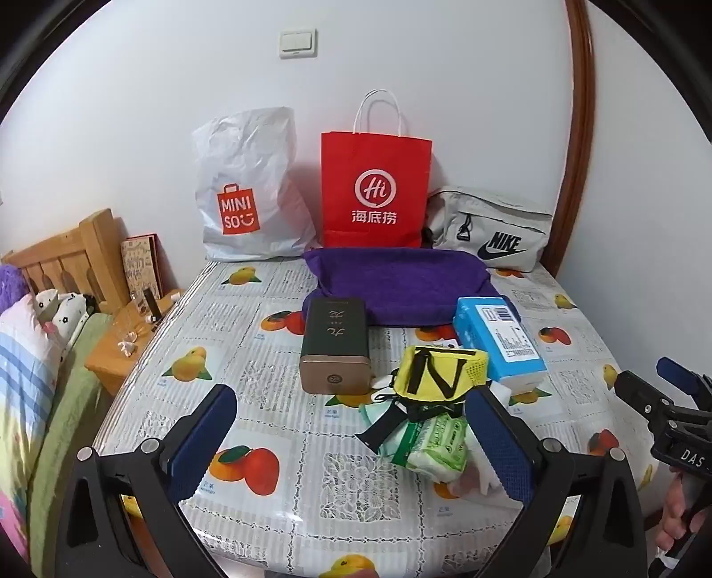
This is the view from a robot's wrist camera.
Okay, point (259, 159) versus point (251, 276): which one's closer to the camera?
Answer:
point (259, 159)
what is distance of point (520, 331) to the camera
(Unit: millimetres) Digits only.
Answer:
349
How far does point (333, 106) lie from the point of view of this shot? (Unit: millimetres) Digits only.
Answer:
519
